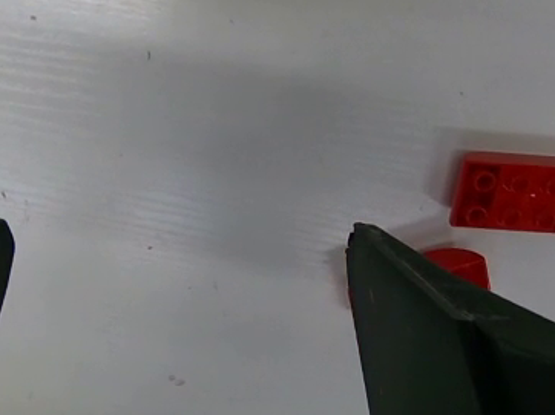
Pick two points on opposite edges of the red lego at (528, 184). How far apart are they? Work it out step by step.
Actual size ~ 3.4 cm
Edge pixels: (525, 230), (531, 155)
Size in the image = sqrt((531 - 525)**2 + (230 - 155)**2) = 75 px
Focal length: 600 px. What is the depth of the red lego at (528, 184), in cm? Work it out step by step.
Distance = focal length * actual size / size in the image = 600 * 3.4 / 75 = 27.2 cm
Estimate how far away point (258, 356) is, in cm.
31.1
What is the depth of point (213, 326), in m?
0.306
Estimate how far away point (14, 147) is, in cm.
27.5
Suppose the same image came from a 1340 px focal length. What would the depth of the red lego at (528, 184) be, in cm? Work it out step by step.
Distance = focal length * actual size / size in the image = 1340 * 3.4 / 75 = 60.7 cm
